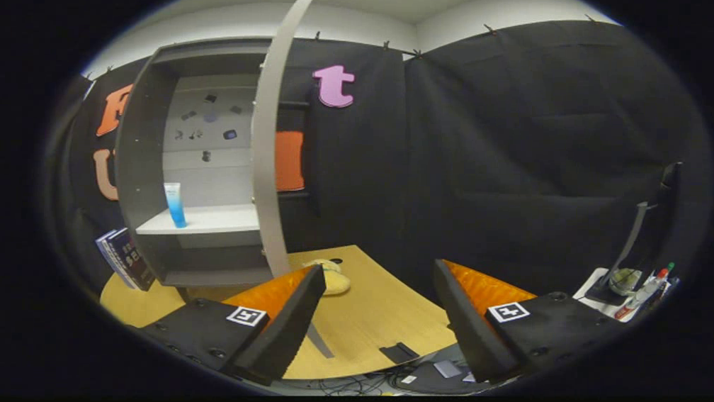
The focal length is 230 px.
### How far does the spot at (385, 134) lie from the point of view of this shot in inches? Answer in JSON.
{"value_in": 44.5}

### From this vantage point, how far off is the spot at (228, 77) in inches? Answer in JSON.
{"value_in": 24.1}

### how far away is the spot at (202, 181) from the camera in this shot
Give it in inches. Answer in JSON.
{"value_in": 25.8}

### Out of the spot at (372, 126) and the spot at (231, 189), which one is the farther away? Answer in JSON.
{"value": "spot at (372, 126)"}

